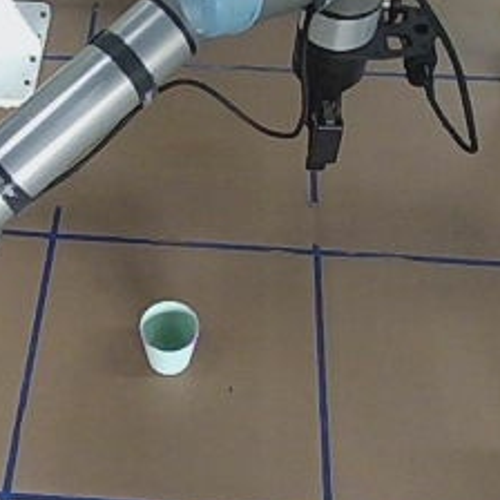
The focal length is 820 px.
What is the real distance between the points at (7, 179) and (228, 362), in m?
0.48
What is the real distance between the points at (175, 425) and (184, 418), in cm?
1.6
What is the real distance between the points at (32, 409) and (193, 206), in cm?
40.9
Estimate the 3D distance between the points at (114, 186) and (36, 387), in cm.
36.3
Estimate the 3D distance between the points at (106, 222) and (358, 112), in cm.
48.4
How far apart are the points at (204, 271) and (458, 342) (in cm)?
37.2
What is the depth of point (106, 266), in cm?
122.2
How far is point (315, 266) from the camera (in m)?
1.23
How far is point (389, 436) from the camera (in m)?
1.07
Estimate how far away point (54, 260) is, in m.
1.23
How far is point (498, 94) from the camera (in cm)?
143.3
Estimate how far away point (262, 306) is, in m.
1.19
